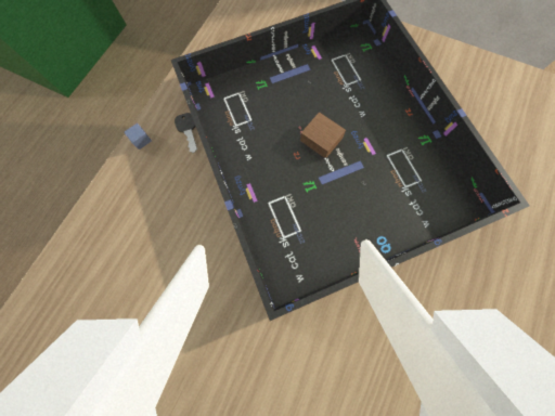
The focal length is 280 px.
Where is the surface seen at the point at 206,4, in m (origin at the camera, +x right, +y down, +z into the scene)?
(-0.408, -1.169, 1.595)

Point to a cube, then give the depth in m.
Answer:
[138,137], 0.306 m

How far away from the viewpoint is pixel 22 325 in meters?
0.271

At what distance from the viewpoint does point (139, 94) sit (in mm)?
1435

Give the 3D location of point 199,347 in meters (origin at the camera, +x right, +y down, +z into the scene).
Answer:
(-0.074, 0.132, 0.263)

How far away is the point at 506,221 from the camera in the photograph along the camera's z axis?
11.47 inches

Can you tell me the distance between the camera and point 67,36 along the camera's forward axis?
130.5cm

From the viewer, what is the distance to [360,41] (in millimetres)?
355

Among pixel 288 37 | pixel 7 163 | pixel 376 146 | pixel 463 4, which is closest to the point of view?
pixel 376 146

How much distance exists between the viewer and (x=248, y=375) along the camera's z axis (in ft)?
0.840

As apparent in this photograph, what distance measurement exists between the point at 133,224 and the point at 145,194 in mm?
35

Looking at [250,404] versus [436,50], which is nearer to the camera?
[250,404]

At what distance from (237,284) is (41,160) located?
1.559 meters

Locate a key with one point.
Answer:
(186, 129)

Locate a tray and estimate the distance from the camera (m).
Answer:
(370,177), 0.304 m

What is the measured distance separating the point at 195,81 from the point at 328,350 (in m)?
0.334

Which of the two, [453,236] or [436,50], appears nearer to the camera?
[453,236]

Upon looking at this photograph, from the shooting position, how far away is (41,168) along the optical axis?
1330mm

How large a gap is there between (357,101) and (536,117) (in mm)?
208

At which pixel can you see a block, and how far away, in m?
(322,134), 0.300 m

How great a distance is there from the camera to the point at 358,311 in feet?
0.884
